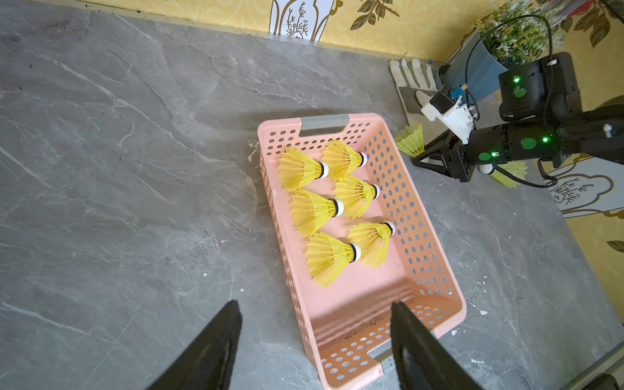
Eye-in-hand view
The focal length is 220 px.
3D distance between the spot at pixel <58, 268> and the spot at pixel <560, 262> (centimetres): 87.7
3D distance between the spot at pixel <485, 86> and the spot at pixel <278, 345> (centimetres): 65.7
3D distance between the spot at pixel <291, 377> and the spot at pixel <211, 165> (centimetres): 28.3
viewer distance to the spot at pixel <504, 322> (centimetres): 40.7
